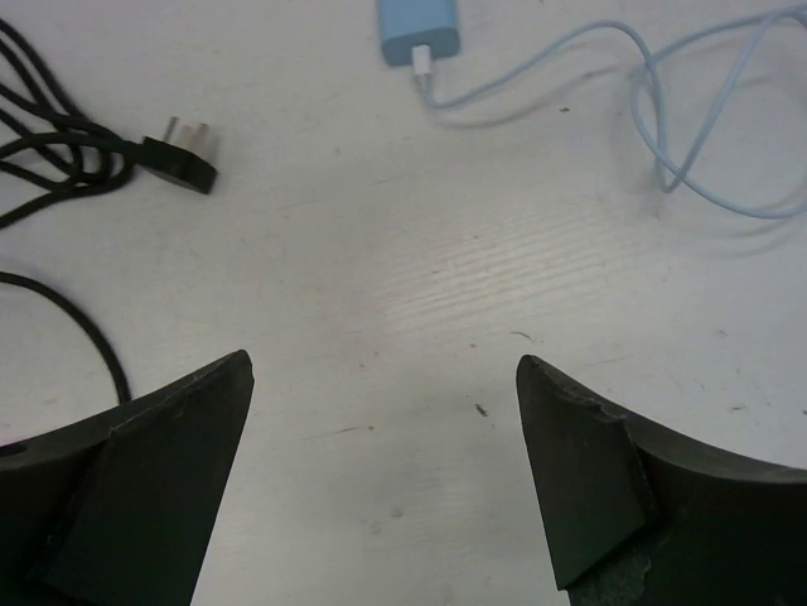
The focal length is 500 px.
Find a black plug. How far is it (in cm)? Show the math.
Location: (178, 163)
Edges: (144, 137), (206, 159)
Apparent size = √((206 − 144)² + (159 − 137)²) = 66 px
Actual size ≈ 3.5 cm
Depth = focal length × actual size ÷ apparent size = 500 × 3.5 ÷ 66 = 26.5 cm
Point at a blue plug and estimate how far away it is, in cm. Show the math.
Location: (410, 24)
Edges: (379, 34), (456, 27)
Apparent size = √((456 − 379)² + (34 − 27)²) = 77 px
Actual size ≈ 4.0 cm
Depth = focal length × actual size ÷ apparent size = 500 × 4.0 ÷ 77 = 26.0 cm
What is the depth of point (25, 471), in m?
0.061
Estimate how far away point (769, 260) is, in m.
0.241
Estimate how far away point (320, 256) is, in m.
0.287
